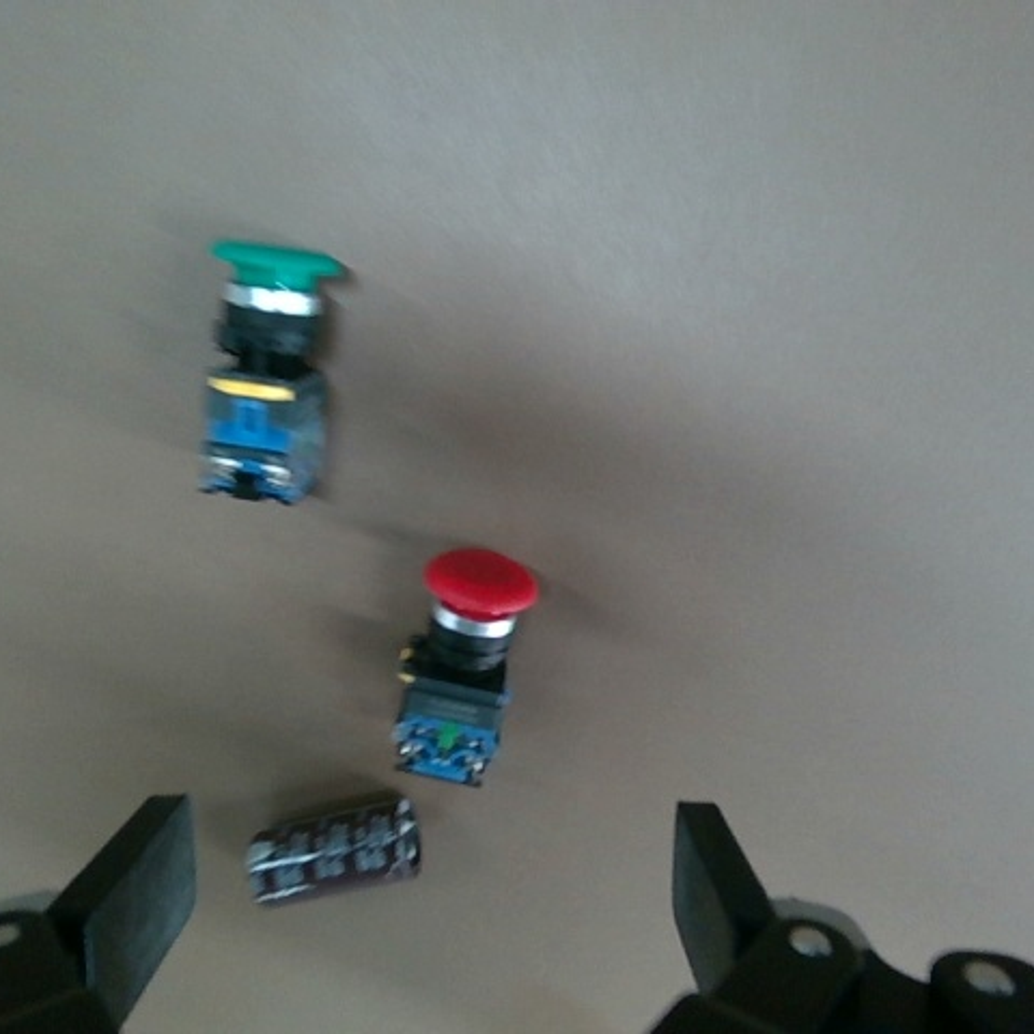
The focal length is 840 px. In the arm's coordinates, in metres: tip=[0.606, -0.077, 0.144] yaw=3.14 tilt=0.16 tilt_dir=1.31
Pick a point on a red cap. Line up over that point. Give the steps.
Red cap: pixel (479, 582)
Where the gripper would land: (473, 611)
Gap right in the image ≈ 0.001 m
Gap up in the image ≈ 0.007 m
Image right, in the arm's axes = (cos(yaw), sin(yaw)) = (cos(3.14), sin(3.14)) = (-1.000, 0.002)
Image up, in the arm's axes = (-sin(yaw), cos(yaw)) = (-0.002, -1.000)
Move = gap right × image right + gap up × image up = 0.001 × (-1.000, 0.002) + 0.007 × (-0.002, -1.000) = (-0.001, -0.007) m
New position = tip + move = (0.606, -0.077) + (-0.001, -0.007) = (0.605, -0.084) m
Distance to move = √((-0.001)² + (-0.007)²) = 0.007 m
Lined up before moving (within 0.02 m)? 0.007 < 0.02, so yes
